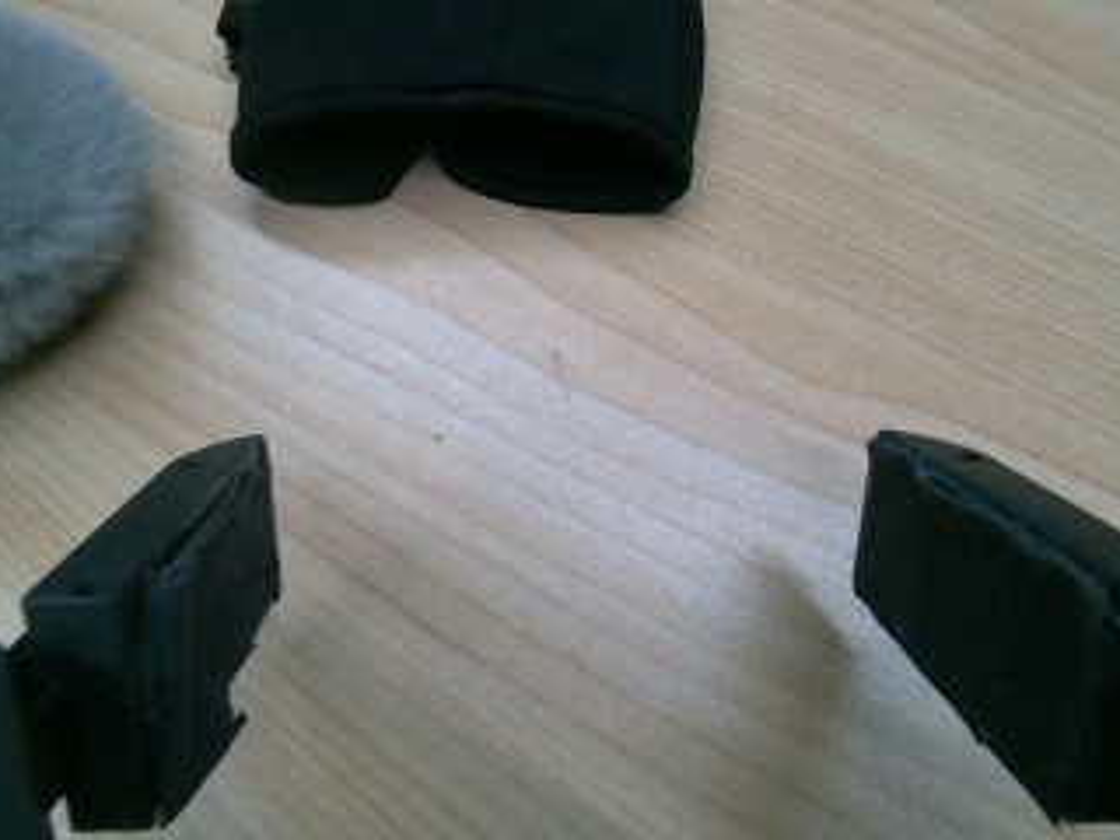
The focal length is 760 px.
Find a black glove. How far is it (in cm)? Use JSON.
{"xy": [477, 96], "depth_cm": 12.4}
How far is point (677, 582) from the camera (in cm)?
11.1
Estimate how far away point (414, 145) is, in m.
0.147
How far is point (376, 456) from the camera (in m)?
0.120
